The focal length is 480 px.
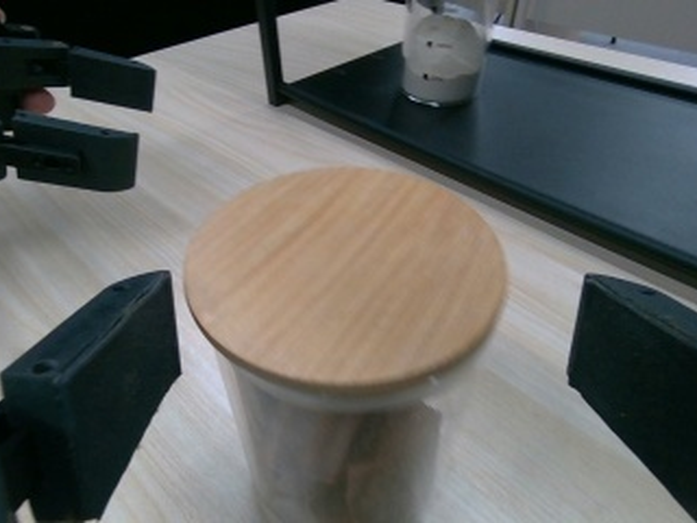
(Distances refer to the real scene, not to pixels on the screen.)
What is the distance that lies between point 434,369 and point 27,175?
6.25 inches

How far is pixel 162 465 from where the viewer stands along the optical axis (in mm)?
155

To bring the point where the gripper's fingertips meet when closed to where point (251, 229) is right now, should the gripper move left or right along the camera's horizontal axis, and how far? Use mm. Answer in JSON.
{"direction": "left", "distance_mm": 26}

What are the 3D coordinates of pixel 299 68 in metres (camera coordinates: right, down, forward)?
(-0.044, -0.173, 0.422)

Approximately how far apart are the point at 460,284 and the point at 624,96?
0.336 m

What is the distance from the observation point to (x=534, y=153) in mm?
291

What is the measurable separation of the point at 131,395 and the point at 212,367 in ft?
0.366

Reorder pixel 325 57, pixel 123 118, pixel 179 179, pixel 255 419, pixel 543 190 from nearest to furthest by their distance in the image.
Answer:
pixel 255 419
pixel 543 190
pixel 179 179
pixel 123 118
pixel 325 57

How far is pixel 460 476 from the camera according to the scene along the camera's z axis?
0.506ft

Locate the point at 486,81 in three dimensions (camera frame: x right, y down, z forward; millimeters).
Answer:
(107, -139, 371)

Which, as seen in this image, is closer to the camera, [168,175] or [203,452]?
[203,452]

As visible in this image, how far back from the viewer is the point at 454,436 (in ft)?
0.539

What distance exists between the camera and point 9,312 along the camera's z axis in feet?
0.666

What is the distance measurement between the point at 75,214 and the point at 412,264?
9.13 inches

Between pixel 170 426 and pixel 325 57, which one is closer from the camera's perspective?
pixel 170 426

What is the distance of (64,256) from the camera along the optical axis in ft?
0.761

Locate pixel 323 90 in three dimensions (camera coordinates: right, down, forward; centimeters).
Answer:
(-2.0, -13.1, 36.1)

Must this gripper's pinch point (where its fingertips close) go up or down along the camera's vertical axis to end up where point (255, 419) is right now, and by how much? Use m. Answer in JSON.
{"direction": "down", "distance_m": 0.027}

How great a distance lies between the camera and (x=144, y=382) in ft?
0.263

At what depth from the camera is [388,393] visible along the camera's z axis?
0.080 m

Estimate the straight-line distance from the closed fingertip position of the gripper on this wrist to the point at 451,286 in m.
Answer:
0.025

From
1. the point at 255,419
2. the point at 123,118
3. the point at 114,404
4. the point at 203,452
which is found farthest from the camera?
the point at 123,118

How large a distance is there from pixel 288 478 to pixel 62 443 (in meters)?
0.062

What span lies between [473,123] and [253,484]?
26.2cm

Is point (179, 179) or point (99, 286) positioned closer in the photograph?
point (99, 286)

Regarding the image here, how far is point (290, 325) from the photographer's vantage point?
87mm

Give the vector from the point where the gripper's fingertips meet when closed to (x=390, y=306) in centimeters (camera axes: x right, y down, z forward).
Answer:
(0.4, 0.2, -2.2)
